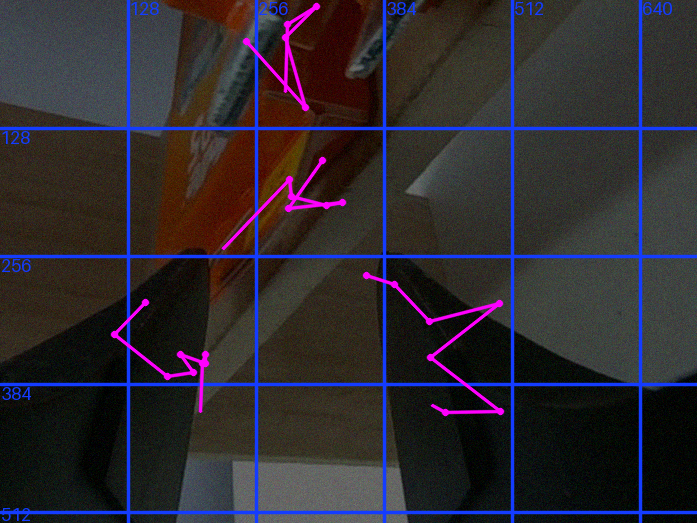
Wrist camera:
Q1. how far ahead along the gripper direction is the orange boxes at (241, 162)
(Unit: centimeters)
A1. 1.6 centimeters.

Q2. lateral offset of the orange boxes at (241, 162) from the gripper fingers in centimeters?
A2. Left by 0.9 centimeters.

